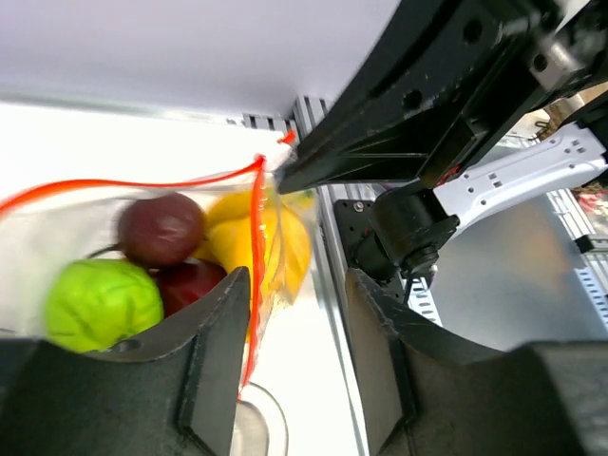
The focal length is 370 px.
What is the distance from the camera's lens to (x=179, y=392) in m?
0.065

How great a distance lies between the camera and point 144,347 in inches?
2.88

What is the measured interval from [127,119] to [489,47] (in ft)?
1.580

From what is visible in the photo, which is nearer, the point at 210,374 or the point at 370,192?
the point at 210,374

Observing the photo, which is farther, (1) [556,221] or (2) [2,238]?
(1) [556,221]

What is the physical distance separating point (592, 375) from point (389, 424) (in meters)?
0.059

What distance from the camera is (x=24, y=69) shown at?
1.619 feet

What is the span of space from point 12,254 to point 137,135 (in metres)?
0.204

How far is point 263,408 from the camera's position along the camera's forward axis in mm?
295

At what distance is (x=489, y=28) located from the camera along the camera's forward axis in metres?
0.126

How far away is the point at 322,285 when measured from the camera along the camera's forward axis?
476 mm

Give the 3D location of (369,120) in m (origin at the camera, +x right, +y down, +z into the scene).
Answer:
(0.029, -0.051, 0.169)

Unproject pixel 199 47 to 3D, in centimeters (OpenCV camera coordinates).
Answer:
(-14.8, -25.8, 51.7)

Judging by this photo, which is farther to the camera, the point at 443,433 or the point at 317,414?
the point at 317,414

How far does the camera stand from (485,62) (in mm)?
136

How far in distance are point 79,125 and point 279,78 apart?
297 millimetres

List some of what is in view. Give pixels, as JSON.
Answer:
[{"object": "zipper strip", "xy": [255, 249]}, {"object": "bananas", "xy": [276, 237]}]

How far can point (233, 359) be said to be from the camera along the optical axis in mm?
114
